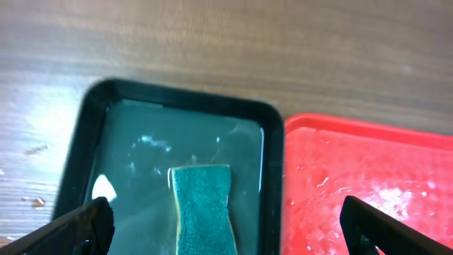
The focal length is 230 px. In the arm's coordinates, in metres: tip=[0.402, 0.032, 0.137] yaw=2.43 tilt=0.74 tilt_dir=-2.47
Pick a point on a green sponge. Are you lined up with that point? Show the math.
Green sponge: at (202, 205)
Going straight down, the gripper lands at: (203, 199)
Error right in the picture ≈ -0.001 m
Error up in the picture ≈ -0.005 m
Picture right, in the arm's axes = (cos(yaw), sin(yaw)) = (cos(2.43), sin(2.43)) = (-0.757, 0.653)
Picture up, in the arm's axes = (-sin(yaw), cos(yaw)) = (-0.653, -0.757)
Move = error right × picture right + error up × picture up = -0.001 × (-0.757, 0.653) + (-0.005) × (-0.653, -0.757) = (0.004, 0.003) m
Goal = tip + move = (0.402, 0.032) + (0.004, 0.003) = (0.406, 0.035) m
Length of the move = √(0.004² + 0.003²) = 0.005 m
Lined up (within 0.02 m)? 0.005 < 0.02, so yes
